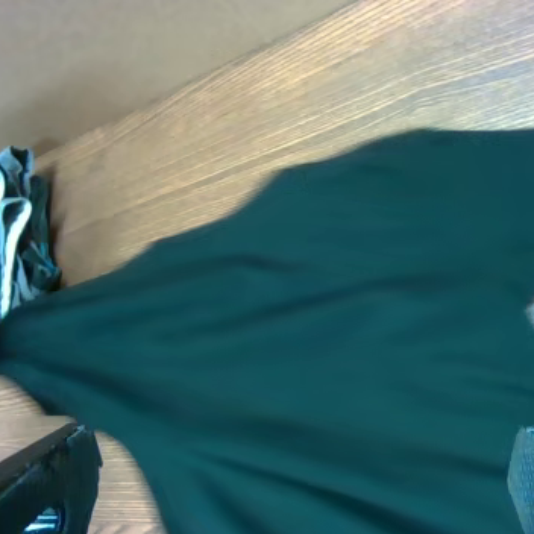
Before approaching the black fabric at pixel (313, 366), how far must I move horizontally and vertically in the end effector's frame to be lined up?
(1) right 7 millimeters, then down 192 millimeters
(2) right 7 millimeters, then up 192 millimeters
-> 1
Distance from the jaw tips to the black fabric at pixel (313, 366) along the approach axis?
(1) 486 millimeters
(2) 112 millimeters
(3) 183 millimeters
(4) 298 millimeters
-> 4
